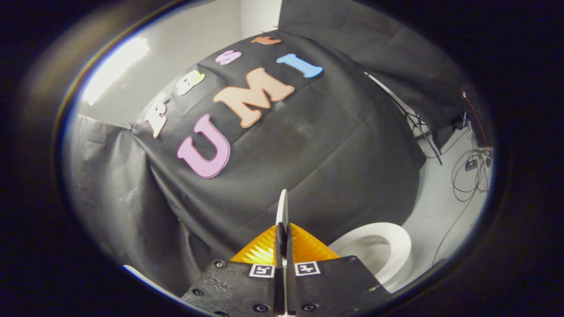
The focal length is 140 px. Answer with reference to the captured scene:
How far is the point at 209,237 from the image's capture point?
0.51 metres

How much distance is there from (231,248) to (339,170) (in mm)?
631

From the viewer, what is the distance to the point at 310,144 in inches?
22.48

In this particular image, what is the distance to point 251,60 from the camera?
25.96 inches

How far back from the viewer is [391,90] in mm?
584

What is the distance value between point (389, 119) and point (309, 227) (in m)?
0.71

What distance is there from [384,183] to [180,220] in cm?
99.2

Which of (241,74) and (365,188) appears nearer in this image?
(365,188)

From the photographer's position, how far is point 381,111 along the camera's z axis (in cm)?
55.6

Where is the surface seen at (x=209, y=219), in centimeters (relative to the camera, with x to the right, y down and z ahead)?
(-36.8, 32.0, 55.5)

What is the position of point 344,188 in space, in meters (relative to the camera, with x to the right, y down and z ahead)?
(0.238, 0.125, 0.533)

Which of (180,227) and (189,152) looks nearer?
(180,227)

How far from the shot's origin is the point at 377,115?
55.5 centimetres

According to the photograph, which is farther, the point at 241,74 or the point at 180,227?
the point at 241,74

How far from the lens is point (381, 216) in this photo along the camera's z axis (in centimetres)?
49.5

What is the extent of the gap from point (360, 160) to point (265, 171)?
0.40 m

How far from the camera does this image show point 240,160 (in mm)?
591

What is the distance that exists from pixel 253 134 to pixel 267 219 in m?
0.42

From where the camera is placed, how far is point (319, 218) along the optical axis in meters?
0.53

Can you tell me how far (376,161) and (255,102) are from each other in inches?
25.17

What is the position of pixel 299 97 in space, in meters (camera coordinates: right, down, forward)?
(0.062, -0.344, 0.603)
